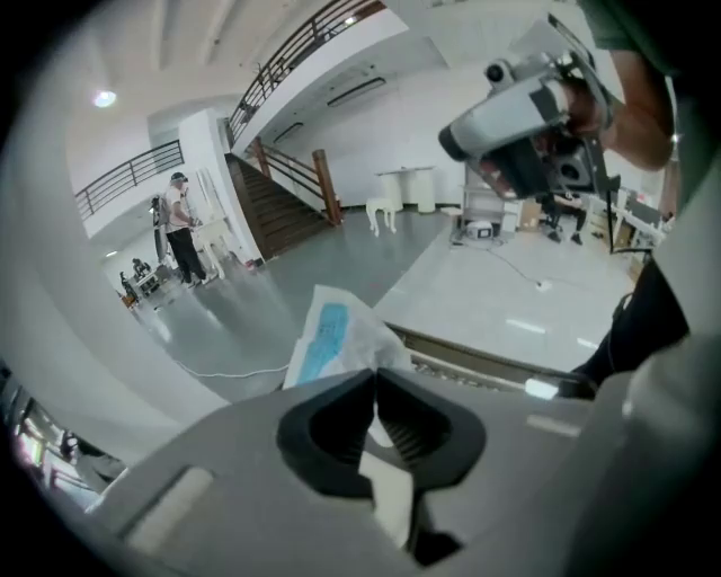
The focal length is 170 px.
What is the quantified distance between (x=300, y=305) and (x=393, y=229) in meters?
1.511

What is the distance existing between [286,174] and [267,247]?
82.12 inches

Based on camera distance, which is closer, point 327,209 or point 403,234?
point 403,234

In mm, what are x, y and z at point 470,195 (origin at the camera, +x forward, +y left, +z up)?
(2432, -1753, 1549)

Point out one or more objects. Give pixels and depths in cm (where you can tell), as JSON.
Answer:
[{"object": "white-blue packet", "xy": [329, 339]}, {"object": "glossy floor", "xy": [484, 294], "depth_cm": 135.3}]

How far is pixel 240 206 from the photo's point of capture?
1.624 metres

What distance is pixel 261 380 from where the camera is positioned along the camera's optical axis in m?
0.693

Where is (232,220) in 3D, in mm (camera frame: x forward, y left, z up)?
(1721, 1693, 828)

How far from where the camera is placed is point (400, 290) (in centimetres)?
122.2

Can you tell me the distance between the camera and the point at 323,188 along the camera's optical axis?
256.4cm

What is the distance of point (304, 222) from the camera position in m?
2.766

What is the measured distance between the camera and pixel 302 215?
2857 mm

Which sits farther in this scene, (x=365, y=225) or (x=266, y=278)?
(x=365, y=225)

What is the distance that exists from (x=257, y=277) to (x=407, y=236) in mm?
1777

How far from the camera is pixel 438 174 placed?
2559 millimetres

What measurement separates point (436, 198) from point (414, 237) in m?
1.683

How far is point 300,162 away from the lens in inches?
103.63

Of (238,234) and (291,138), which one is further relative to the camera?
(291,138)
